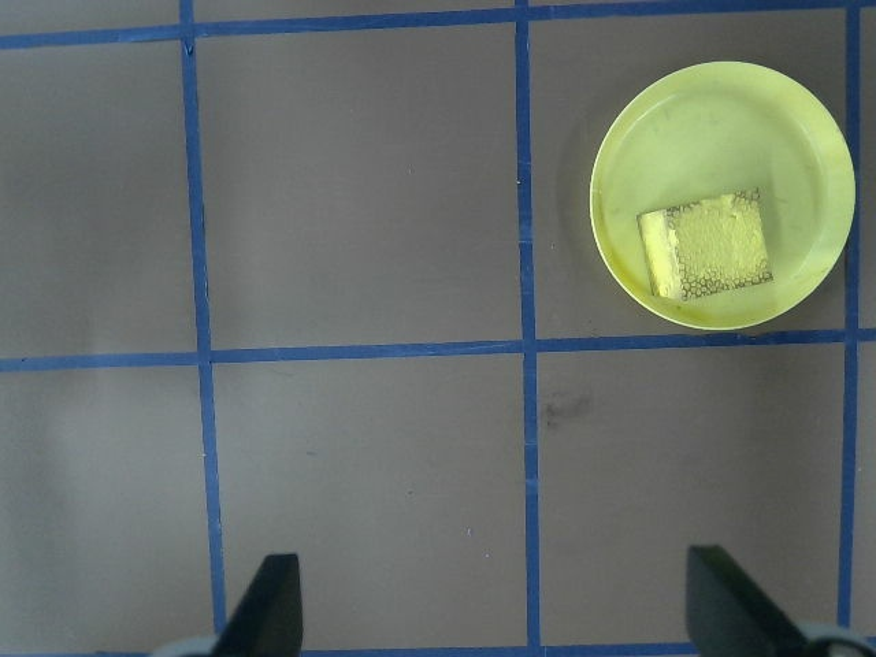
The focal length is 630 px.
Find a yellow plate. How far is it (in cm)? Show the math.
Pixel: (643, 151)
Edge pixels: (722, 62), (722, 329)
Apparent size = 329 - 62 = 267 px
True size ≈ 18.4 cm
Distance = focal length × true size / apparent size = 630 × 18.4 / 267 = 43.4 cm
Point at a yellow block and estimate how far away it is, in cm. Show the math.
Pixel: (706, 244)
Edge pixels: (646, 261), (763, 234)
Apparent size = √((763 - 646)² + (261 - 234)²) = 120 px
True size ≈ 7.8 cm
Distance = focal length × true size / apparent size = 630 × 7.8 / 120 = 41.0 cm
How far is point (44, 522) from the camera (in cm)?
48.6
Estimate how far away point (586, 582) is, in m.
0.48
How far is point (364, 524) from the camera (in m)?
0.48
